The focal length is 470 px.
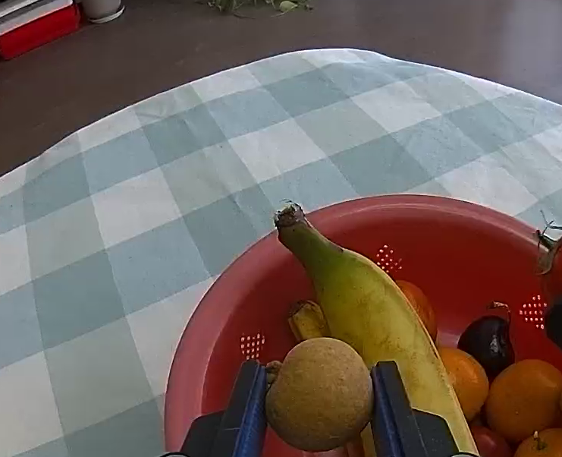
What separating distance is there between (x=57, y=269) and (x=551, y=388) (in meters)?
0.275

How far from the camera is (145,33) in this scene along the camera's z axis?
1538 millimetres

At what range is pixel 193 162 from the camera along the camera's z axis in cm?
32.0

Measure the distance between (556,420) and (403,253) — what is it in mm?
102

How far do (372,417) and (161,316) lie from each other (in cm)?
16.5

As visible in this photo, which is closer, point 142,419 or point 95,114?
point 142,419

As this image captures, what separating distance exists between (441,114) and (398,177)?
0.085 m

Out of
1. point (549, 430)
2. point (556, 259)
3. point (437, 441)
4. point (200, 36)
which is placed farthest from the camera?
point (200, 36)

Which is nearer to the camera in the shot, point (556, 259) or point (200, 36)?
point (556, 259)

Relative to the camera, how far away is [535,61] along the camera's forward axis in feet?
4.420

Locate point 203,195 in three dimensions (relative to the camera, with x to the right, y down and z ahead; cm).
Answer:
(-5.0, -2.1, 29.9)

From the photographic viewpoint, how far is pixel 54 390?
21.6cm

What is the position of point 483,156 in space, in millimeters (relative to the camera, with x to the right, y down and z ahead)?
(141, -52, 307)

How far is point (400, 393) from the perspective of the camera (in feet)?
0.319

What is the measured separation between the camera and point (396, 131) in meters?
0.329

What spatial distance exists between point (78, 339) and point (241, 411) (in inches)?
6.93

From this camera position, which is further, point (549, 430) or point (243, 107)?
point (243, 107)

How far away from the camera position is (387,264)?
21.4cm

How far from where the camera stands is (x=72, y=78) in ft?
4.556

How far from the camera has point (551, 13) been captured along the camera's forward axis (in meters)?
1.634

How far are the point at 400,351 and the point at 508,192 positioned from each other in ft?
0.595

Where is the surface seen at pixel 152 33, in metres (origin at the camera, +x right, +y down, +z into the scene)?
(-0.463, -0.694, 1.536)

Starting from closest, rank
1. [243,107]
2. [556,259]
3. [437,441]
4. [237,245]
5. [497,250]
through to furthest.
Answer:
[437,441]
[556,259]
[497,250]
[237,245]
[243,107]
